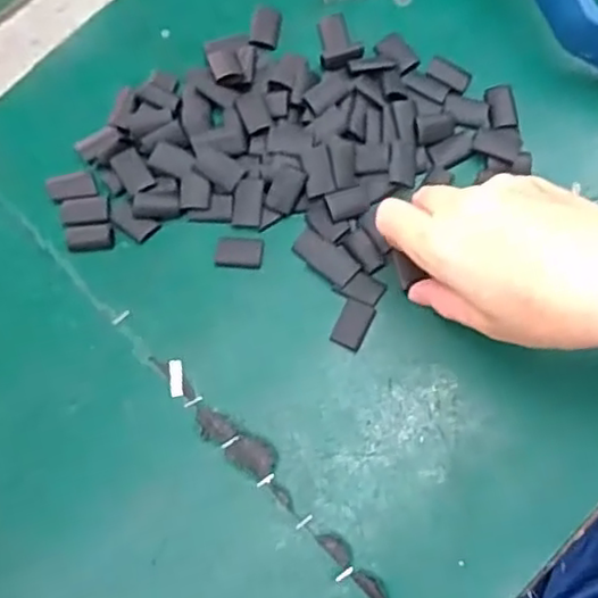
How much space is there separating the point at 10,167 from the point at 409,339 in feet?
0.799

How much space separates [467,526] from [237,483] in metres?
0.117

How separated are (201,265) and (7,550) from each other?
0.569ft

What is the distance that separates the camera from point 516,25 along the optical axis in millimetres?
439

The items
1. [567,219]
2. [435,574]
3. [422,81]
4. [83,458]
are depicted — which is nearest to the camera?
[567,219]

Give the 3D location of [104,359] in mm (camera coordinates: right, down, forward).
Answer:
(-102, 32, 392)

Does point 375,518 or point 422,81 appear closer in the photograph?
point 375,518

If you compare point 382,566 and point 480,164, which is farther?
point 480,164

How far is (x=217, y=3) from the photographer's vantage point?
453 millimetres

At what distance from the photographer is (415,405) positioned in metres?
0.370

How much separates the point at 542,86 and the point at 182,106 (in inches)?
8.04

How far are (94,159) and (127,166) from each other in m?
0.022

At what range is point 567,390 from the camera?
36.2cm

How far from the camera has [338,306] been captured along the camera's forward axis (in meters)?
0.387

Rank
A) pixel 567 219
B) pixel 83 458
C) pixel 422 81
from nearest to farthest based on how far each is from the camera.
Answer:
pixel 567 219, pixel 83 458, pixel 422 81

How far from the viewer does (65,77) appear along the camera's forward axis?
44.5 cm

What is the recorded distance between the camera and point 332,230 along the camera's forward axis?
397mm

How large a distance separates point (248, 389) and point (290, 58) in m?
0.195

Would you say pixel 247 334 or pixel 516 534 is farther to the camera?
pixel 247 334

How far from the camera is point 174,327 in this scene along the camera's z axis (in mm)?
394

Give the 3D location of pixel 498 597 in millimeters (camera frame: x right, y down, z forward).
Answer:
(95, 143, 336)

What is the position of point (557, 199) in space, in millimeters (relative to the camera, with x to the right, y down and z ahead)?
(111, -43, 310)

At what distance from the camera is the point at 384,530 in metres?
0.352
